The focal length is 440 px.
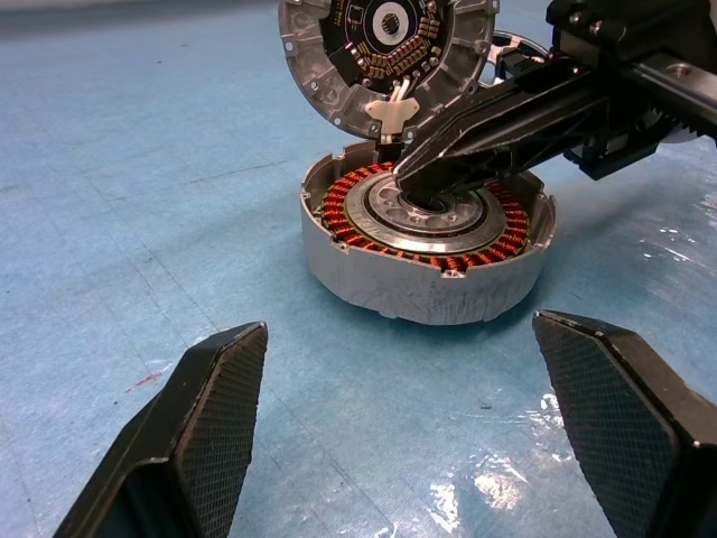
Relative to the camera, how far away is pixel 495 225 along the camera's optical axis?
0.486ft

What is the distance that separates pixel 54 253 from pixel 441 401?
0.153m

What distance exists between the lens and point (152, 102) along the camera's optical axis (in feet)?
0.893

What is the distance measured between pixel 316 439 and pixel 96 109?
0.249 metres

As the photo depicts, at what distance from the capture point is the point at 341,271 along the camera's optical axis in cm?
13.6

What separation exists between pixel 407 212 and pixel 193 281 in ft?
0.267

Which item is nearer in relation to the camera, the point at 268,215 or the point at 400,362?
the point at 400,362

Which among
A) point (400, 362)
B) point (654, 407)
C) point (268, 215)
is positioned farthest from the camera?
point (268, 215)

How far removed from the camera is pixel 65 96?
270 millimetres

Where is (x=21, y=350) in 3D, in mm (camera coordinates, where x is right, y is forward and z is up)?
(-104, 136, -24)

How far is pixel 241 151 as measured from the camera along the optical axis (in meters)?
0.234

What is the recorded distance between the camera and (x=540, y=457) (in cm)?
11.9

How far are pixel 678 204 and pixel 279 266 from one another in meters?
0.194

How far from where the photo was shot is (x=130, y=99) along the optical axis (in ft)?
0.899

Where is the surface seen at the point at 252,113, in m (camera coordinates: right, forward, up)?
(-0.065, 0.268, 0.097)

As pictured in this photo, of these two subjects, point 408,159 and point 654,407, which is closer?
point 654,407

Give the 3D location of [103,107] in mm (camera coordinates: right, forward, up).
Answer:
(-154, 264, 100)

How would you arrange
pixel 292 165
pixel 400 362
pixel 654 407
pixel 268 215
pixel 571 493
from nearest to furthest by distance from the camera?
1. pixel 654 407
2. pixel 571 493
3. pixel 400 362
4. pixel 268 215
5. pixel 292 165

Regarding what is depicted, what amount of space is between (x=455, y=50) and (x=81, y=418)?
0.596 ft

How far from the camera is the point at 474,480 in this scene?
114 mm

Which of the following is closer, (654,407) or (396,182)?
(654,407)

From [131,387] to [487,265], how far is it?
10.9 centimetres

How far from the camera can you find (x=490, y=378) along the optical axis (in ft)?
0.449
